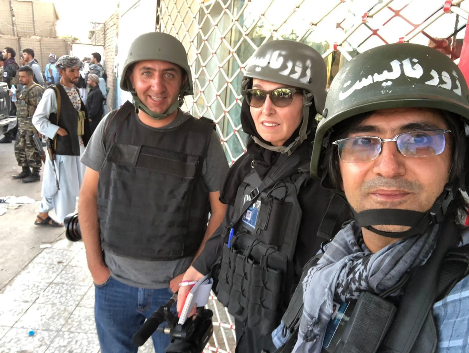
Tell me the distance from the viewpoint to the rifle at [52, 160]. Reply in plain English. -> About 3.9 meters.
